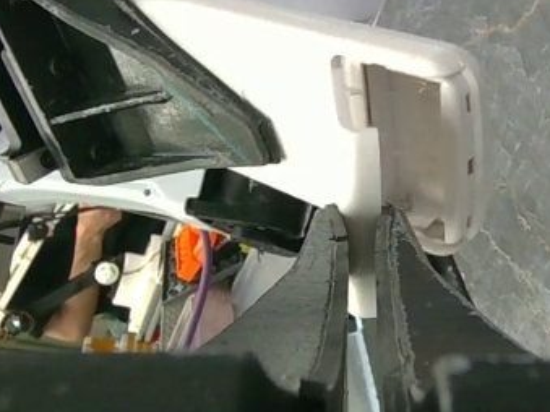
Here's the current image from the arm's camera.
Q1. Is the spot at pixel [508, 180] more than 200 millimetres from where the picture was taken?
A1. yep

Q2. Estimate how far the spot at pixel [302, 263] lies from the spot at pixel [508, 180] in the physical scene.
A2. roughly 335 millimetres

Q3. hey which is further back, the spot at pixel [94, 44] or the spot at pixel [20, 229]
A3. the spot at pixel [20, 229]

